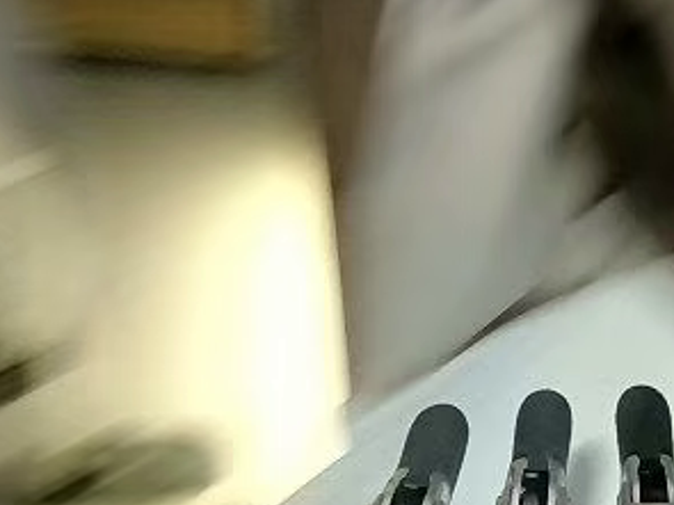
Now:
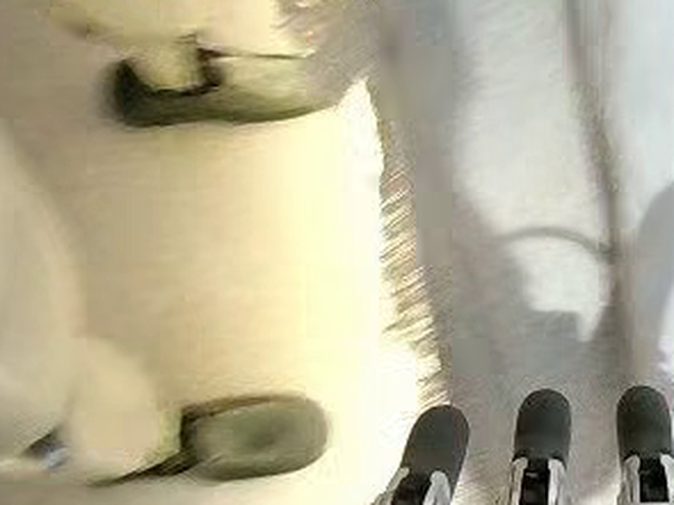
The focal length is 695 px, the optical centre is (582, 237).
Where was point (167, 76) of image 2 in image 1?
[48, 478]
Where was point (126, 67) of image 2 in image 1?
[3, 471]
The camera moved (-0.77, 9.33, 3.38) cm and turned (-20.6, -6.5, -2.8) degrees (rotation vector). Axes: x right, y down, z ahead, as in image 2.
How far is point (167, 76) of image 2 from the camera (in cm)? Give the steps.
In image 1: (48, 478)
Lens distortion: small
Corrected for the turn = (48, 478) rotated by (20.6, 6.5, 2.8) degrees = (181, 190)
Parallax in y = 190 - 76 = 114 px
Pixels from centre = 190 - 237 = -47 px
Depth = (focal length * move down - pixels from centre * move ahead) / parallax = (695 * 9.33 - (-47) * 3.38) / 114 = (6484.35 - (-158.86)) / 114 = 6643.21 / 114 = 58.3 cm
